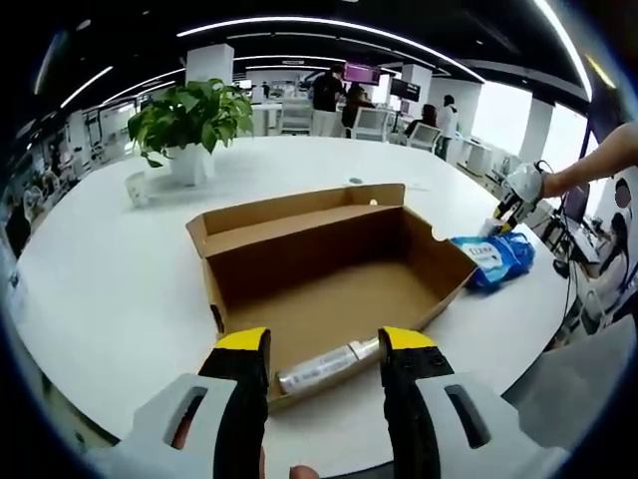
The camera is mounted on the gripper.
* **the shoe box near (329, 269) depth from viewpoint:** 30.8 centimetres.
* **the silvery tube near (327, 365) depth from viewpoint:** 17.6 centimetres.
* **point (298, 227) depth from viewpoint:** 25.3 centimetres.
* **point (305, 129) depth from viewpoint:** 282.3 centimetres.
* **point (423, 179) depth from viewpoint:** 69.3 centimetres.
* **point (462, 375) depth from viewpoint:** 5.4 centimetres.
